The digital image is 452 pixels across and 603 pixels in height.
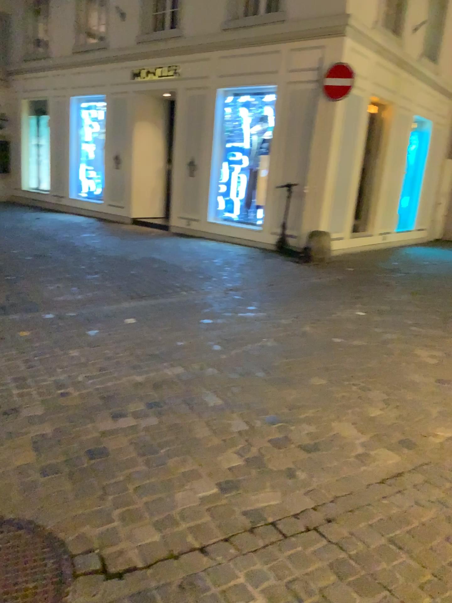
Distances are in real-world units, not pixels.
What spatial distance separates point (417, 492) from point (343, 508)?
400 mm

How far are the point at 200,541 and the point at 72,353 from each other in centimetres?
198

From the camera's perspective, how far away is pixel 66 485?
2127 mm

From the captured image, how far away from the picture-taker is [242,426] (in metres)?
2.72

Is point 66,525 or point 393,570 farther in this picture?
point 66,525

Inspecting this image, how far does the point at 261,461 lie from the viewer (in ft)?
7.90

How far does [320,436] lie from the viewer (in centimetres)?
268

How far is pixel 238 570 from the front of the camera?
1741mm

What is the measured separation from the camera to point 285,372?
11.5 ft

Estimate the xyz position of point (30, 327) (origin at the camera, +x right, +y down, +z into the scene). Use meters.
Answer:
(-1.56, 0.26, 4.02)

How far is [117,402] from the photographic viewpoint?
112 inches

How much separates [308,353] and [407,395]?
84 centimetres

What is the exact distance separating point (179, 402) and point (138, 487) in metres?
0.81

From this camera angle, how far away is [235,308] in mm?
4957

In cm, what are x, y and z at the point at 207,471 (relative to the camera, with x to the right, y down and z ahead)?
(-8, 81, 230)

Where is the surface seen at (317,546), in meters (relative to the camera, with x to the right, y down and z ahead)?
(0.35, 0.95, 1.88)

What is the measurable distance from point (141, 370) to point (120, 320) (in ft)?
3.63

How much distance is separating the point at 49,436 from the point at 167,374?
0.98 metres

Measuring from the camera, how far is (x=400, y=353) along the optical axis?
4.03 meters
